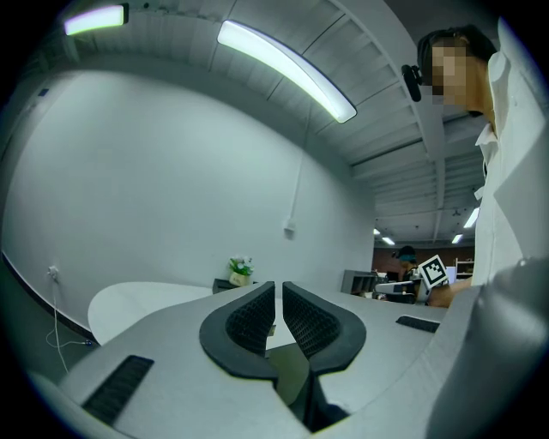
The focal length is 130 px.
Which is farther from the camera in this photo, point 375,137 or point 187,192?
point 375,137

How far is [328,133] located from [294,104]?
21.71 inches

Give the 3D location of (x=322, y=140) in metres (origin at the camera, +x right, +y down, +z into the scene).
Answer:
(0.590, -1.038, 1.518)

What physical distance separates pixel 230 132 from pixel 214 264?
1.006 meters

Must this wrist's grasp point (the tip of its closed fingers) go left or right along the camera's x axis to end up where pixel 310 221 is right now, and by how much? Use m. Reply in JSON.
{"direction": "right", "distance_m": 0.309}

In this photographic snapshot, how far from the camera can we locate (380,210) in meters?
2.526

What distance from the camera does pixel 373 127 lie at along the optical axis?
3.594 ft

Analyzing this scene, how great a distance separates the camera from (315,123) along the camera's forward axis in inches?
52.33

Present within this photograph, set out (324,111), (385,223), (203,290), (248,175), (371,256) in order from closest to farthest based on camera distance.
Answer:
(203,290) → (248,175) → (324,111) → (371,256) → (385,223)

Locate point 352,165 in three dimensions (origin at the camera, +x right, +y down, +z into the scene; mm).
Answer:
(1191, -845, 1798)

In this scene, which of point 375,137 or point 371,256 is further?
point 371,256

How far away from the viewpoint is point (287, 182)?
3.761 ft

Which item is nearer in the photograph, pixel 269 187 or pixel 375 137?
pixel 269 187

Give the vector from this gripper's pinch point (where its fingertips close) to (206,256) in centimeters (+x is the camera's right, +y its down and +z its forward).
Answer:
(-46.4, 19.3, 64.3)

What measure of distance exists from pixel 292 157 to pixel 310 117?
0.615 metres

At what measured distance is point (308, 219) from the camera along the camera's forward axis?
4.026 feet

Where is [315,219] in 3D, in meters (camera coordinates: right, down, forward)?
(0.380, 0.007, 1.276)

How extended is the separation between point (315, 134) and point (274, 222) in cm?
129.6

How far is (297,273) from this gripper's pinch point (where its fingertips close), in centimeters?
109.8

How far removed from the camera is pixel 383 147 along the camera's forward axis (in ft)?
4.207

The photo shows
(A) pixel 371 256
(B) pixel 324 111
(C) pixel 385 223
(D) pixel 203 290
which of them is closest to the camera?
(D) pixel 203 290

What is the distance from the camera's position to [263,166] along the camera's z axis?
1034 mm

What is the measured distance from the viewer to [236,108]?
941mm

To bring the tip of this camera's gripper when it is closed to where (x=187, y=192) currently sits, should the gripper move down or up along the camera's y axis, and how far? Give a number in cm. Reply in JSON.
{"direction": "up", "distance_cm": 22.0}

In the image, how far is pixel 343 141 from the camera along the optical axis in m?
1.457

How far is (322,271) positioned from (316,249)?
0.259 metres

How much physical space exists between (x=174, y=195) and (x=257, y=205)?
0.576 m
